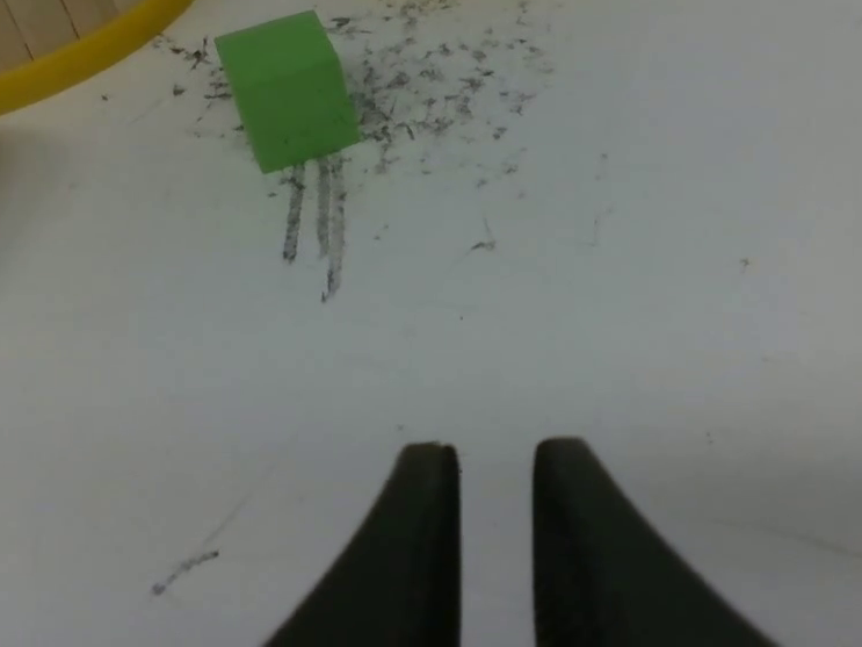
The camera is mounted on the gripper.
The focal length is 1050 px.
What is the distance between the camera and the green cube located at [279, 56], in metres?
Depth: 0.339 m.

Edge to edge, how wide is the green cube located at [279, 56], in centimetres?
The green cube located at [279, 56]: about 3.5 cm.

